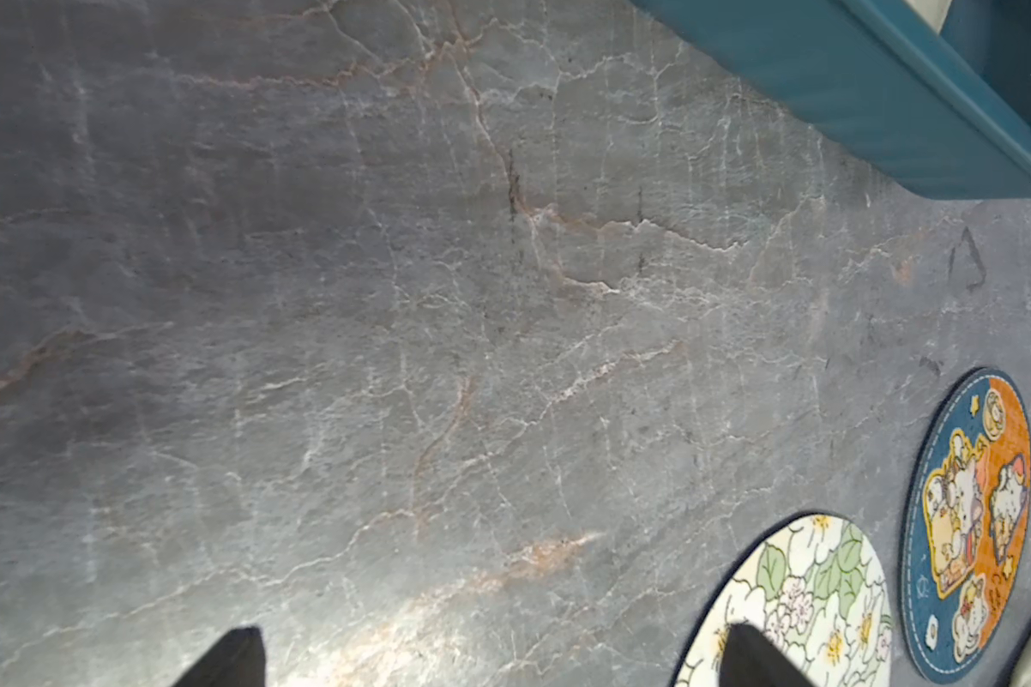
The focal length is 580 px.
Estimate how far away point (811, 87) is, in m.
0.201
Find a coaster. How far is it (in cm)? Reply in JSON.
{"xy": [971, 485], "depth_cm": 34.1}
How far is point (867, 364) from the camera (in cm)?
27.7
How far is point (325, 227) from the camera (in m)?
0.143
